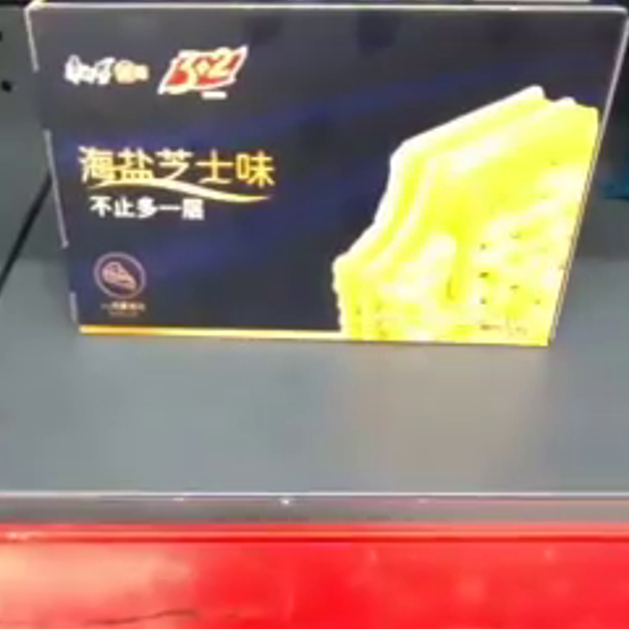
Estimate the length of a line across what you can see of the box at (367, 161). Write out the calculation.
Actual span ≈ 18.0 cm
Edge pixels: (52, 158), (592, 164)
Span in pixels = √((592 - 52)² + (164 - 158)²) = 540 px
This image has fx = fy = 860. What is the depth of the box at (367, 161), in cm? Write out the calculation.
Depth = focal length · actual span / span in pixels = 860 · 18.0 / 540 = 28.7 cm
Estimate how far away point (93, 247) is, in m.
0.301
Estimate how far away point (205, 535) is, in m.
0.238
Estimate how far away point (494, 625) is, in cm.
25.1
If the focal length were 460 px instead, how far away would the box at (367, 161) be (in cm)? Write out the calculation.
Depth = focal length · actual span / span in pixels = 460 · 18.0 / 540 = 15.3 cm
